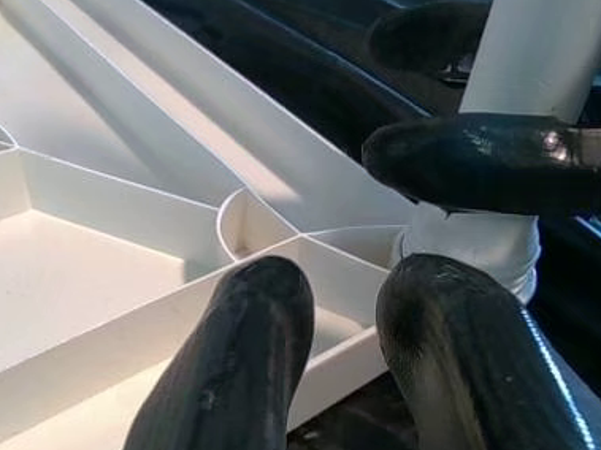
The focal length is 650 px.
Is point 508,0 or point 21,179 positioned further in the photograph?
point 21,179

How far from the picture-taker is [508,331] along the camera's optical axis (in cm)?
7.0

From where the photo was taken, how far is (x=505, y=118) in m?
0.180

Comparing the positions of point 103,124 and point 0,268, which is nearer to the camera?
point 0,268

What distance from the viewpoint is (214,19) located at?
17.29 inches

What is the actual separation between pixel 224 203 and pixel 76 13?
0.236 meters

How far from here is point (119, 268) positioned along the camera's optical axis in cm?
24.3

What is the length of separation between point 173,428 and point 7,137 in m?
0.251

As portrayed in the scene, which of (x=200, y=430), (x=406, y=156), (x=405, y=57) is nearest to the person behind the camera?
(x=200, y=430)

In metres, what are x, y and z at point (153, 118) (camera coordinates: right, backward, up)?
(-0.069, -0.303, 0.050)

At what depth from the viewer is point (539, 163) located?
0.565 feet

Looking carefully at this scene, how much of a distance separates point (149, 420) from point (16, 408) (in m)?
0.136

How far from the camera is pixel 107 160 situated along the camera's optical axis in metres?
0.302

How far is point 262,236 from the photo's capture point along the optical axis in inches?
9.85

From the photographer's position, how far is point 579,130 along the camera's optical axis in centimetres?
17.4

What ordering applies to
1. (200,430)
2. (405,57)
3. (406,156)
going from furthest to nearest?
(405,57) > (406,156) > (200,430)

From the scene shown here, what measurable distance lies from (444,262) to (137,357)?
13.9cm

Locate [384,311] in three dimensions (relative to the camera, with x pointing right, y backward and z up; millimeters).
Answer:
(13, -97, -13)

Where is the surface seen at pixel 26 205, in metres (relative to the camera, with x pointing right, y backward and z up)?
(-0.112, -0.262, 0.008)

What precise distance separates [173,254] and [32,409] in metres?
0.083

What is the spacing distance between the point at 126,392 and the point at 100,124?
171 millimetres

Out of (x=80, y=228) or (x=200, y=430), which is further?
(x=80, y=228)

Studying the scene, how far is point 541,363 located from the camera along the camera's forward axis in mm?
66
